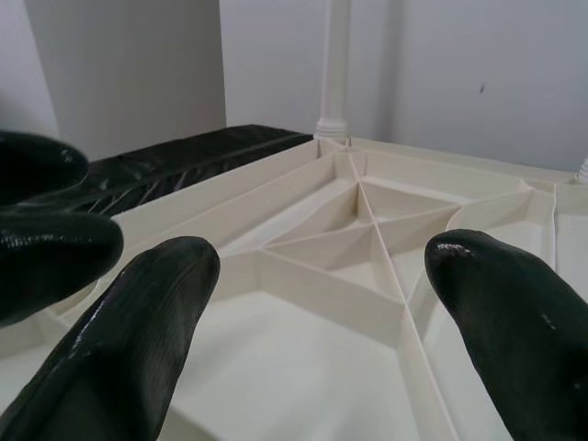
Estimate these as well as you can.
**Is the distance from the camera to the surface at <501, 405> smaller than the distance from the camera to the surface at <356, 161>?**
yep

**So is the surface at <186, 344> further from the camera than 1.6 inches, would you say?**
yep

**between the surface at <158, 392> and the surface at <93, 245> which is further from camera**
the surface at <93, 245>

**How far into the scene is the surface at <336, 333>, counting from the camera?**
8.5 inches

